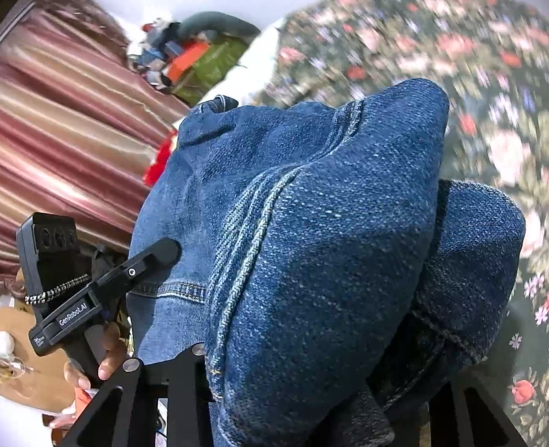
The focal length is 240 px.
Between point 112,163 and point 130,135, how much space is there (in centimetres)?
25.9

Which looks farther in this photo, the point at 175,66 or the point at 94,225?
the point at 94,225

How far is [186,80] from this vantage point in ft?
4.188

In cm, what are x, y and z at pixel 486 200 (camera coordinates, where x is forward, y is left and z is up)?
(6.1, -7.5, 1.0)

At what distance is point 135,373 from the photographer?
68 millimetres

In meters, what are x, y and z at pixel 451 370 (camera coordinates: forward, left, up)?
(0.054, -0.060, -0.050)

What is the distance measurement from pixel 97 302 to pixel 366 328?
174 mm

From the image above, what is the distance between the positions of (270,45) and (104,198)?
144.9 centimetres

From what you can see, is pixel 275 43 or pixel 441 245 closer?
pixel 441 245

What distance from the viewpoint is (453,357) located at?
0.055 meters

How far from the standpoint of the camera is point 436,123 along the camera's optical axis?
6.4cm

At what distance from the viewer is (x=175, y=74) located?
1182 mm

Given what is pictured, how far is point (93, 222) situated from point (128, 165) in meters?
0.472

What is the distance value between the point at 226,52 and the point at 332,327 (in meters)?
1.688

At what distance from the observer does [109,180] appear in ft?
4.435

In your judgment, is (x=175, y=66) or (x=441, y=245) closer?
(x=441, y=245)

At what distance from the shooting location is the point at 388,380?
2.48 inches

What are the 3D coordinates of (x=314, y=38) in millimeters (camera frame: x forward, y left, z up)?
(397, -75, 395)

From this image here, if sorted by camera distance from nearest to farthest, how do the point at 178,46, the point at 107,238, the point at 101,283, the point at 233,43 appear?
the point at 101,283, the point at 178,46, the point at 233,43, the point at 107,238

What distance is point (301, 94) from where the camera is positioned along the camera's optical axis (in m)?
0.364

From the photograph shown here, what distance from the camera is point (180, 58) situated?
1099 millimetres

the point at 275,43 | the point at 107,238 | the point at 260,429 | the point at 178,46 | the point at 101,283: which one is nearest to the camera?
the point at 260,429
